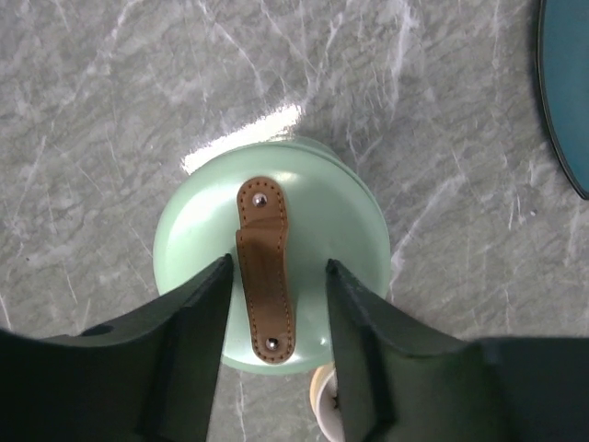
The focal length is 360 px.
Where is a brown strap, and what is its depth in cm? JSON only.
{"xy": [265, 266], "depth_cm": 14.2}
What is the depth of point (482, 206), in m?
0.306
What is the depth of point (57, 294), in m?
0.350
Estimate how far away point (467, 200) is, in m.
0.305
